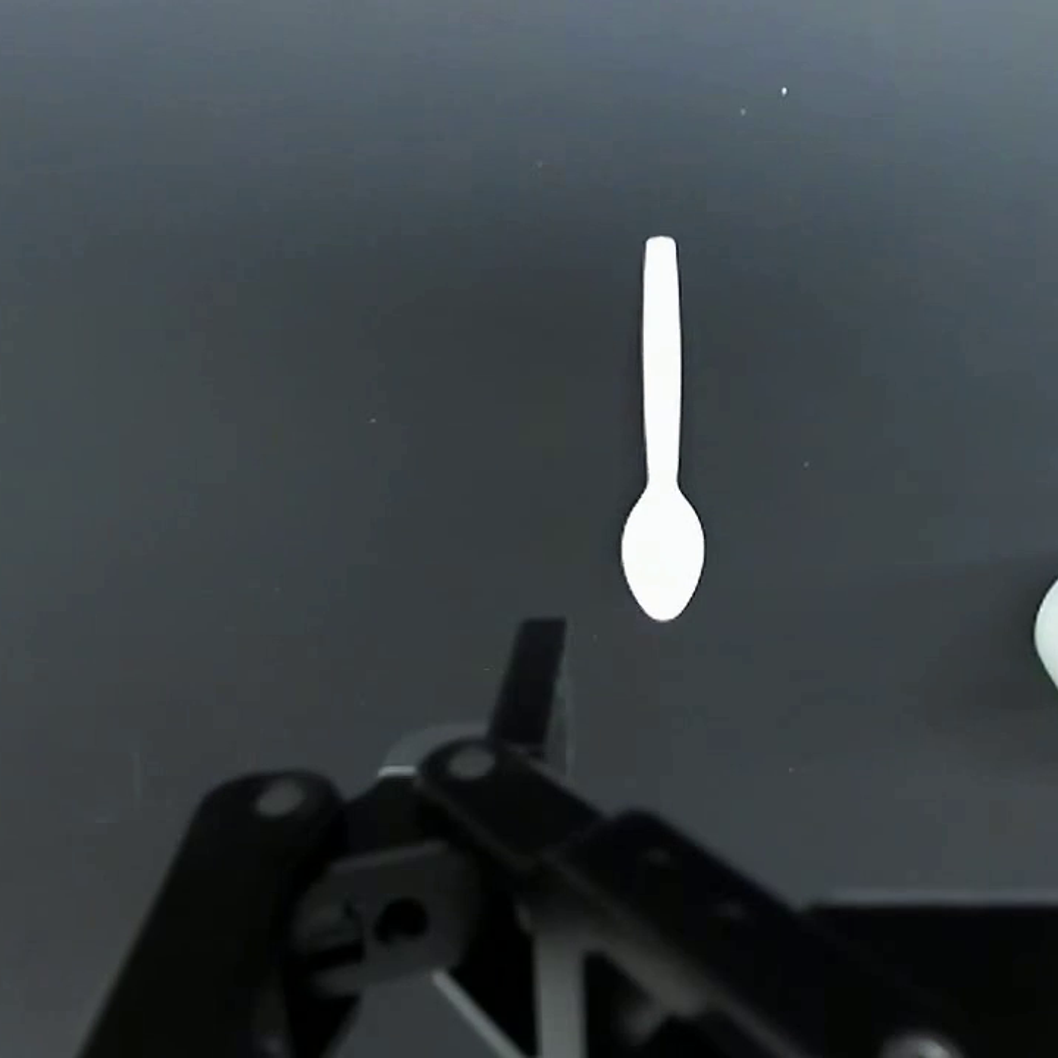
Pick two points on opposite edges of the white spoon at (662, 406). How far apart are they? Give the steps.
Physical span ~ 15.3 cm
Opposite edges: (662, 237), (662, 622)
Span in the image = 622 - 237 = 385 px
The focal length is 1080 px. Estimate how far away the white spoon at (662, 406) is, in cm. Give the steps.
Depth = focal length * physical span / span in the image = 1080 * 15.3 / 385 = 42.9 cm
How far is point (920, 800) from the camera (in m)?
0.49
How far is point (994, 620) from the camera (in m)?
0.46
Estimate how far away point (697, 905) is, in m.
0.09
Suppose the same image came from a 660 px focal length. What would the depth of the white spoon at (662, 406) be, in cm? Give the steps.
Depth = focal length * physical span / span in the image = 660 * 15.3 / 385 = 26.2 cm
